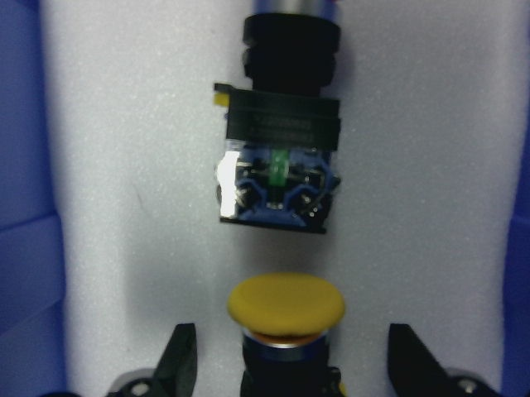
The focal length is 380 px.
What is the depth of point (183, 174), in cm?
14.2
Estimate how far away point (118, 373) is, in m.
0.153
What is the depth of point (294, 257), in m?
0.147
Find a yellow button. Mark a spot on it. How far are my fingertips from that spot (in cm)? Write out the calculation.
Where the fingertips would meet: pixel (297, 337), depth ≈ 16.0 cm
Yellow button: pixel (273, 303), depth ≈ 12.5 cm
Forward = object depth − fingertip depth = 12.5 − 16.0 = -3.5 cm
Right of the fingertips ≈ -1.0 cm
Down from the fingertips ≈ -2.4 cm
Straight-line distance = √(forward² + right² + down²) = √((-3.5)² + (-1.0)² + (-2.4)²) = 4.4 cm
